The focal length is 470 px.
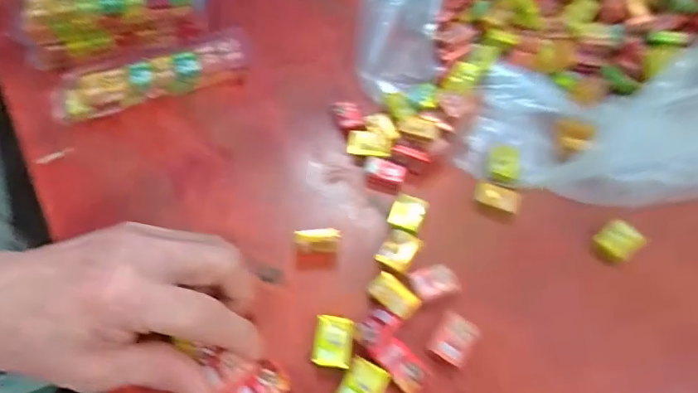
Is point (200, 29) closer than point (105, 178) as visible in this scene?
No

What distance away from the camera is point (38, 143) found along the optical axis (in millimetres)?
330

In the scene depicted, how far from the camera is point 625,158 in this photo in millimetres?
308

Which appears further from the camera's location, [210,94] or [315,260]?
[210,94]

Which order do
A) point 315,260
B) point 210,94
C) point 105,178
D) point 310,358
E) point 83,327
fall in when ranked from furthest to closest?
1. point 210,94
2. point 105,178
3. point 315,260
4. point 310,358
5. point 83,327

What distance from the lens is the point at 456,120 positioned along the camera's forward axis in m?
0.326

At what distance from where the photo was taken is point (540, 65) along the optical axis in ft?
1.215

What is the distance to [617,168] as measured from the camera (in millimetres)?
309

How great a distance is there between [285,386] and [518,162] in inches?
8.15

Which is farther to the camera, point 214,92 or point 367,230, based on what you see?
point 214,92

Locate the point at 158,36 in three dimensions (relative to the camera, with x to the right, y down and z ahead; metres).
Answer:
(-0.155, -0.130, 0.382)

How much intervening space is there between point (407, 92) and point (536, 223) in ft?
0.444

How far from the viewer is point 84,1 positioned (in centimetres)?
35.4

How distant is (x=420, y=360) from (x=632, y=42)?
326 mm

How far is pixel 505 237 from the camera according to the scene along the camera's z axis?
28.8cm

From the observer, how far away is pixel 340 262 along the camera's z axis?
0.281 metres

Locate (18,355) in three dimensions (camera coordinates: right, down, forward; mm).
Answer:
(-140, 67, 199)

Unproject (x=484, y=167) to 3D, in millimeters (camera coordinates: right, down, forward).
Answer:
(92, -20, 318)

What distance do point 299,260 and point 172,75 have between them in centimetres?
18.0

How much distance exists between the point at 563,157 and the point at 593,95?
0.258 feet

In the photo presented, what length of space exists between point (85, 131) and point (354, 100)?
19.8 cm

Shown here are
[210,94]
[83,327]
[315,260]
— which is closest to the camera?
[83,327]

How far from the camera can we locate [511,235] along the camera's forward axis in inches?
11.40
